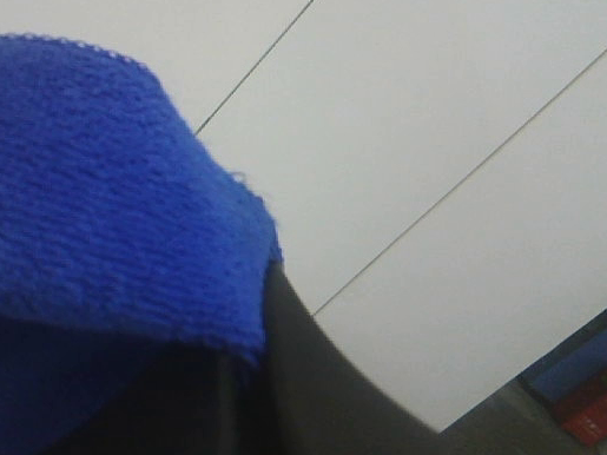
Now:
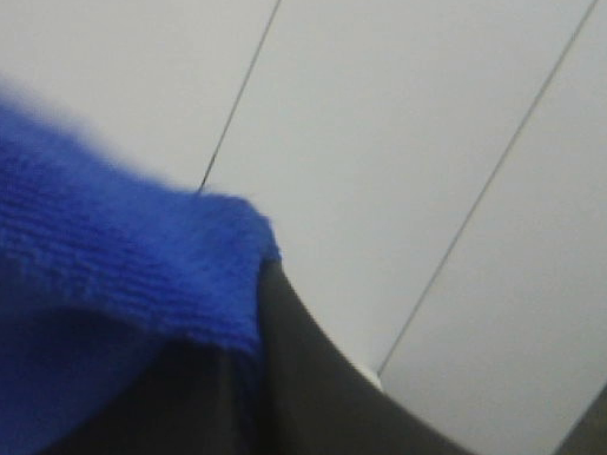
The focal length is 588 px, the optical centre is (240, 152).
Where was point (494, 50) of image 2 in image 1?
[466, 111]
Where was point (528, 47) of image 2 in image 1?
[492, 118]
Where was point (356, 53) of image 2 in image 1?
[357, 76]
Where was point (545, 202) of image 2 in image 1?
[464, 244]
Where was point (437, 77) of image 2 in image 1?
[414, 117]
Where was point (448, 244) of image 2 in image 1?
[377, 253]
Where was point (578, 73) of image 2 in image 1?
[524, 152]
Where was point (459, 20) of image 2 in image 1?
[446, 78]
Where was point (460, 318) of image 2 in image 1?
[366, 316]
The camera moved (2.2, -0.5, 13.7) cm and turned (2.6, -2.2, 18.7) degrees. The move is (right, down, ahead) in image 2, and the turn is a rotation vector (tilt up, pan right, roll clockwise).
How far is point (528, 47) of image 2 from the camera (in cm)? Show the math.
Match in image 1: (492, 118)
Lens distortion: small
With the camera's turn undone = (492, 118) rotated by (-2.6, 2.2, -18.7) degrees = (497, 60)
Disparity in x = 497 − 528 = -31 px
Pixels from centre = 497 − 240 = 257 px
Depth = (focal length × move right − pixels from centre × move ahead) / disparity = (588 × 2.2 − 257 × 13.7) / (-31) = (1293.6 − 3520.9) / (-31) = -2227.3 / (-31) = 71.8 cm
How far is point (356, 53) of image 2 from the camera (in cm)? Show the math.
Match in image 1: (357, 76)
Lens distortion: small
With the camera's turn undone = (357, 76) rotated by (-2.6, 2.2, -18.7) degrees = (353, 65)
Disparity in y = 65 − 53 = 12 px
Pixels from centre = 65 − 152 = -87 px
Depth = (focal length × move down − pixels from centre × move ahead) / disparity = (588 × (-0.5) − (-87) × 13.7) / 12 = (-294 − (-1191.9)) / 12 = 897.9 / 12 = 74.8 cm
